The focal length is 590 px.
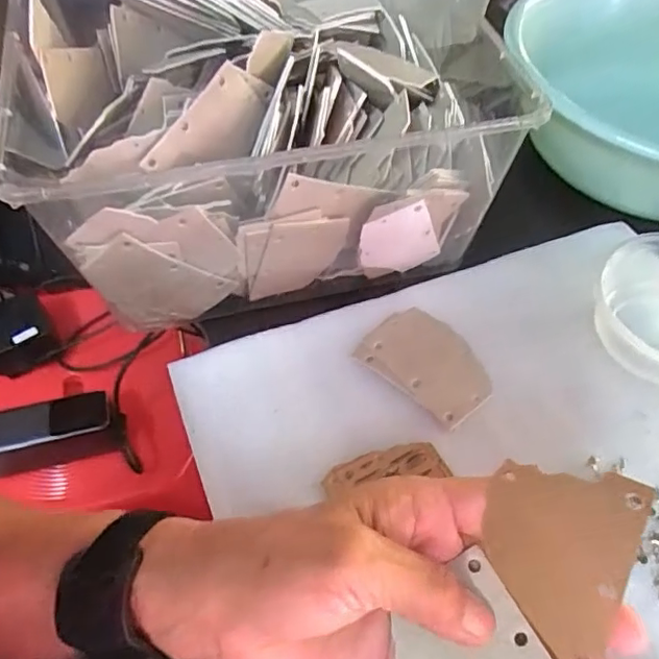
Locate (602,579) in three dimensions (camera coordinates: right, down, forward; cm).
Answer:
(9.8, 8.9, 20.2)

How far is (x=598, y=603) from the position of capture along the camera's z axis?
20.4cm

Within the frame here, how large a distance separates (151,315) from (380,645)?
0.849 ft

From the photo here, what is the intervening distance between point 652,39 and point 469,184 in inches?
12.66

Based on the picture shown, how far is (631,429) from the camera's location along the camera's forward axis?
14.13 inches

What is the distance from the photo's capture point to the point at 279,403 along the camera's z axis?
37.5 centimetres

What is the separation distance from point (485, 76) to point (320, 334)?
22.8cm

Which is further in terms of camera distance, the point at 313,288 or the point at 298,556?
the point at 313,288

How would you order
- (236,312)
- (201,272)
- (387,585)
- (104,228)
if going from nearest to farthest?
(387,585), (104,228), (201,272), (236,312)

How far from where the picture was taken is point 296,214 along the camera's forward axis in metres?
0.353

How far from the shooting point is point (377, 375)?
38.0 cm

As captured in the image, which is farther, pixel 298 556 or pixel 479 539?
pixel 479 539

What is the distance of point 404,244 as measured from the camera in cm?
40.6

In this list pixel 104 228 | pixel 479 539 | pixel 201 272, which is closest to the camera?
pixel 479 539

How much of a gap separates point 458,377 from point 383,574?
0.193 metres

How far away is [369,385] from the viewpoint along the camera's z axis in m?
0.379

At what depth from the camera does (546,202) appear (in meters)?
0.501

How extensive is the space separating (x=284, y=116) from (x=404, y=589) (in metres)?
0.300

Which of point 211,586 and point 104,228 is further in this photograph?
point 104,228

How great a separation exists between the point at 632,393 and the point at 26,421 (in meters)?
0.585

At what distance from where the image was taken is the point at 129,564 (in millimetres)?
229

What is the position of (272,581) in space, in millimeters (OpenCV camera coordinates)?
(-19, 86, 202)

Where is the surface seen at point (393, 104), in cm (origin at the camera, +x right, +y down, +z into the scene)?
(4.8, -16.6, 43.2)
